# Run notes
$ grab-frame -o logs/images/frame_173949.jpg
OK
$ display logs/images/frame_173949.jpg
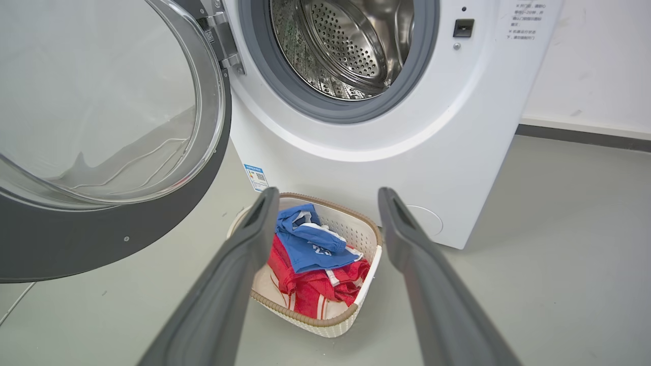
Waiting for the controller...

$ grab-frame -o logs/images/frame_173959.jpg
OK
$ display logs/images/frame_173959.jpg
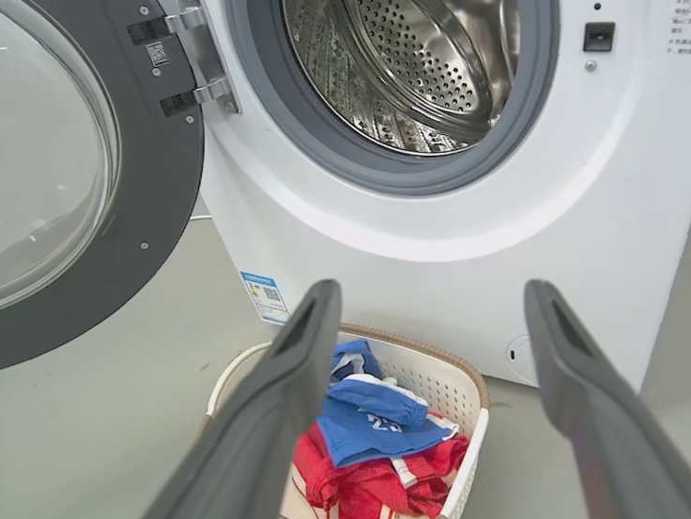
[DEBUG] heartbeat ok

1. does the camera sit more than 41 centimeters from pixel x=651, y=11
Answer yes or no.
No.
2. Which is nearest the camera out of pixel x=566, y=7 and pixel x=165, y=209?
Pixel x=566, y=7.
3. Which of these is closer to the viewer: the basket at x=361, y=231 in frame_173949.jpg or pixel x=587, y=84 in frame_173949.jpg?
The basket at x=361, y=231 in frame_173949.jpg.
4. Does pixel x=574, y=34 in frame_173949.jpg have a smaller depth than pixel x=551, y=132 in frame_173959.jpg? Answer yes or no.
No.
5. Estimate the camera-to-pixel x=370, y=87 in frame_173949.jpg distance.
Approximately 79.1 centimeters.
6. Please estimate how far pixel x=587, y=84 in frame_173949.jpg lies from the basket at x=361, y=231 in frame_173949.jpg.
Approximately 84.4 centimeters.
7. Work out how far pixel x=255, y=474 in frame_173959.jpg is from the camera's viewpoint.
Approximately 7.0 centimeters.
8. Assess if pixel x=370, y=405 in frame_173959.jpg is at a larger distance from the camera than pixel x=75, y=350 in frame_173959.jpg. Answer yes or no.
No.
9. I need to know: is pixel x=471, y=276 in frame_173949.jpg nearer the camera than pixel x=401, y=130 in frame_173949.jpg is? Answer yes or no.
No.
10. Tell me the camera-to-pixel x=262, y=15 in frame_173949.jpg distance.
Approximately 47.0 centimeters.
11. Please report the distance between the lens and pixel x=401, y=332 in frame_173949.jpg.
Approximately 49.5 centimeters.
